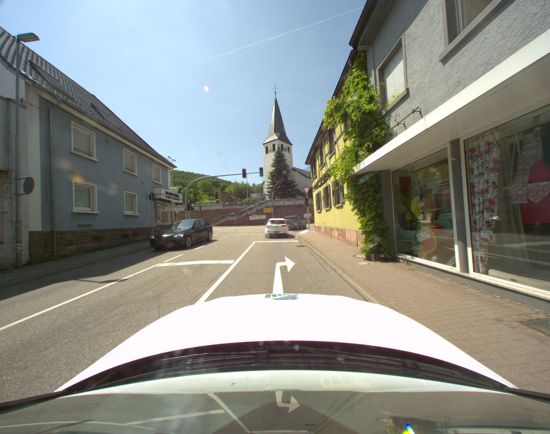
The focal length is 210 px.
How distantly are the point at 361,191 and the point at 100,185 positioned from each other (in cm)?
1295

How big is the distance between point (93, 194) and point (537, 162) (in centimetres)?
1540

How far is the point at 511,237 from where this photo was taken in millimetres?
3732

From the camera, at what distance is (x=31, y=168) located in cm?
771

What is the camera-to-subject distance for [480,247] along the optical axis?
14.0ft

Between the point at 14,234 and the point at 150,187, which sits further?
the point at 150,187

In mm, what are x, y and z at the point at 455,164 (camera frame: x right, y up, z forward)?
(3240, 924, 3768)

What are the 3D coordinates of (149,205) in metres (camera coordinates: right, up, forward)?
(-9.71, 0.81, 15.51)

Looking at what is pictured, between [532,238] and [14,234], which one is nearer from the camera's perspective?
[532,238]

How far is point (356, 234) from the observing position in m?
8.54

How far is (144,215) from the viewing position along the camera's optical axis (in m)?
14.7

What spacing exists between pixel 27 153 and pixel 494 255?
46.8 ft

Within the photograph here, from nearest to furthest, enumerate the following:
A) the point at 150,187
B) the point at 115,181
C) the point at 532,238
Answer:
the point at 532,238 < the point at 115,181 < the point at 150,187

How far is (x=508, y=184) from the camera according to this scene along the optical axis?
338cm

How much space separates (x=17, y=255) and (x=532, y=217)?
13676mm

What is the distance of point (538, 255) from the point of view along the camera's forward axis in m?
3.92

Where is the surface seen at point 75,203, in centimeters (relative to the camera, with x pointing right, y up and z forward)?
(-939, 57, 951)

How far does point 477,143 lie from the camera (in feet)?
11.7

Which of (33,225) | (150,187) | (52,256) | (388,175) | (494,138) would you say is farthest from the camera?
(150,187)

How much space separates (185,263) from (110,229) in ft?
24.9

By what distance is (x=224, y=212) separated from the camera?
153 feet

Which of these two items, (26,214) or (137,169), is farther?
(137,169)

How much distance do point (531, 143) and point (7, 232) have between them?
1395cm
